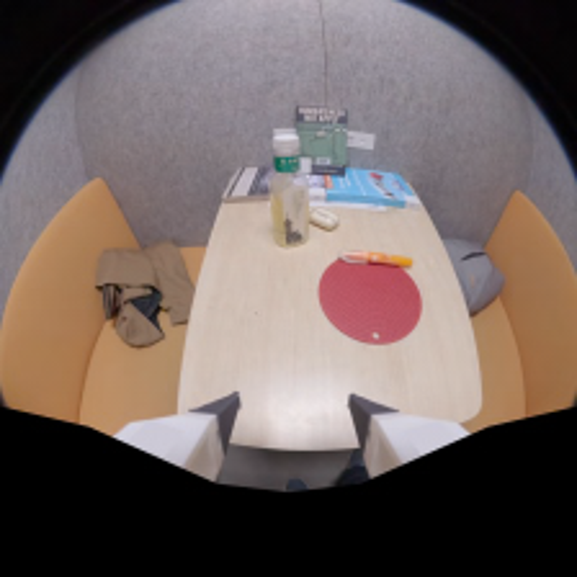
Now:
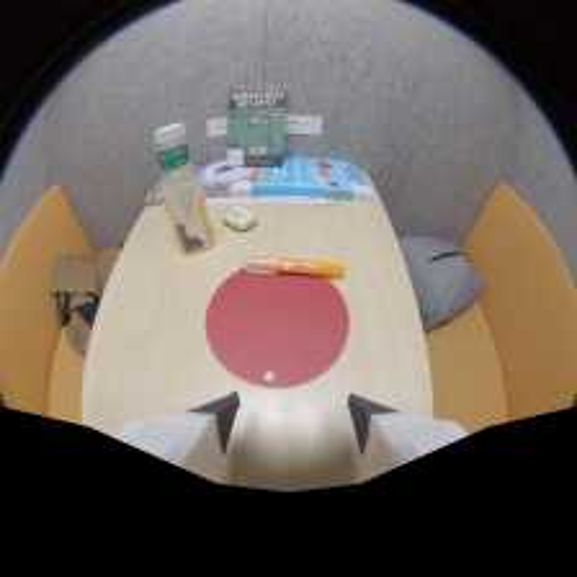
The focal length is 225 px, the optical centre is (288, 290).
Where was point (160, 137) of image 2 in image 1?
[279, 145]
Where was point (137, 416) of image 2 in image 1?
[262, 382]
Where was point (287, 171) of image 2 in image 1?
[349, 180]
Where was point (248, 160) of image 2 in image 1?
[315, 169]
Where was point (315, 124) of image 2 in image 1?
[369, 140]
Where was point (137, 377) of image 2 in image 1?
[260, 347]
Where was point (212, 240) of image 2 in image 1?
[307, 236]
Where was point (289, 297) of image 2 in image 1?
[379, 281]
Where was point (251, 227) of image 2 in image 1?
[335, 227]
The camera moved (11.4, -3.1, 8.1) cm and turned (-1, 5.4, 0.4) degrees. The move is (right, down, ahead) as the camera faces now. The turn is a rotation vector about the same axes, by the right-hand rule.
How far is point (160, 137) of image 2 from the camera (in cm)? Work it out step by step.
Same point in image 1: (279, 145)
Lens distortion: too large to triangulate
Depth by eye ≈ 18.5 cm
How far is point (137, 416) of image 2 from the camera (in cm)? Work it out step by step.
Same point in image 1: (262, 382)
Lens distortion: too large to triangulate
Depth by eye ≈ 17.8 cm
